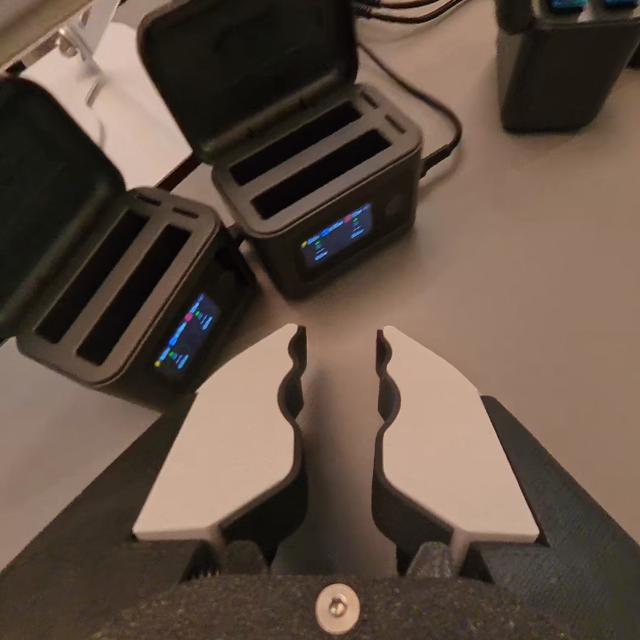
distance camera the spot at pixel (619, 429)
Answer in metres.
0.127
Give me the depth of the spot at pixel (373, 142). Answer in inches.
6.0
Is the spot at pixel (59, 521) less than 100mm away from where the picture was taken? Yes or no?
yes
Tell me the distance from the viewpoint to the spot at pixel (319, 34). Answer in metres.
0.149
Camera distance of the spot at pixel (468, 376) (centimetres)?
14.6
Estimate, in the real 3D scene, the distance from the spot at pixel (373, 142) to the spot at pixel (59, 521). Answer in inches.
6.0
